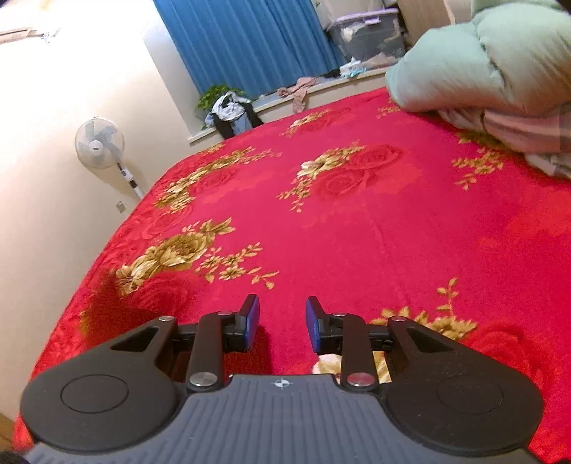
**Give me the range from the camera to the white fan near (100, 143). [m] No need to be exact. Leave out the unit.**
1.68

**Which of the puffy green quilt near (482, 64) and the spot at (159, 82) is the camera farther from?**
spot at (159, 82)

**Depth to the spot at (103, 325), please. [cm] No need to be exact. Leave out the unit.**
52

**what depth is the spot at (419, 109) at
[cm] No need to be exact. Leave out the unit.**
78

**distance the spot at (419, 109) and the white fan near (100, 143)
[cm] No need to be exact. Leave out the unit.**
218

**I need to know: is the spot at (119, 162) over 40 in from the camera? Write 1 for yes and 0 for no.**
1

